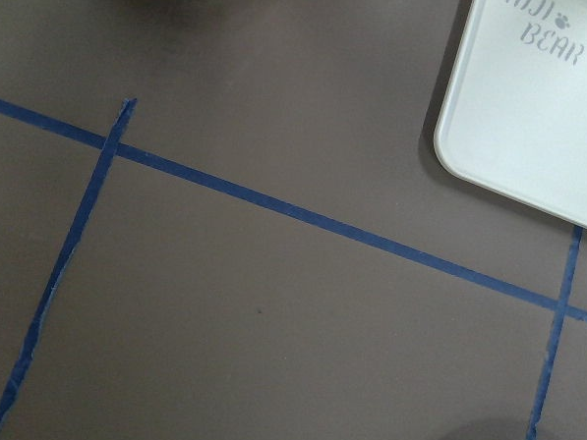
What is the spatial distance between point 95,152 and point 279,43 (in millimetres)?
169

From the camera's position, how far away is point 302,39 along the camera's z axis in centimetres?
38.0

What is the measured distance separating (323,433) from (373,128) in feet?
0.816

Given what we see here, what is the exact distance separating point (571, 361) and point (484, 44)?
292 millimetres

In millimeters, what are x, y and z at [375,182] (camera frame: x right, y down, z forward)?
(68, -31, 379)

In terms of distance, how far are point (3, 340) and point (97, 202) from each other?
4.51 inches

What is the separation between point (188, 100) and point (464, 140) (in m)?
0.234

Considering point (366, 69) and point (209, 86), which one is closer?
point (209, 86)

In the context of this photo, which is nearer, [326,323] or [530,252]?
[326,323]

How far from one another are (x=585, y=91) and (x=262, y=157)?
310mm

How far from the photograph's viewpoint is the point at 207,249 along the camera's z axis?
0.351m

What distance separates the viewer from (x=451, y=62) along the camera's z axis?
40.2cm

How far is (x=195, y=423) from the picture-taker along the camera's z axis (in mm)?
338

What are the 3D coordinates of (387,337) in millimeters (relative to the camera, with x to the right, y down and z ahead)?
(76, 95, 369)

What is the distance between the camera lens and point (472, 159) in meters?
0.392

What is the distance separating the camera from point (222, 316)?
1.143 ft

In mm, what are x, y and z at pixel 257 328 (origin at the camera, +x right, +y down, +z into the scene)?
(-28, 84, 352)

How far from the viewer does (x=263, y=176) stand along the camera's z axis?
1.193 feet

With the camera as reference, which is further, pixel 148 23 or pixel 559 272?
pixel 559 272

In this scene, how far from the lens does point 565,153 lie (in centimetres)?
40.9

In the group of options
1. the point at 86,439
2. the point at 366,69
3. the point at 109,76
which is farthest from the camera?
the point at 366,69

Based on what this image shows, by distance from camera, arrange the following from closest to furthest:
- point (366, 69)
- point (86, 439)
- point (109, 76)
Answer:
point (86, 439) < point (109, 76) < point (366, 69)

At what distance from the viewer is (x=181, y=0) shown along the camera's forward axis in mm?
366
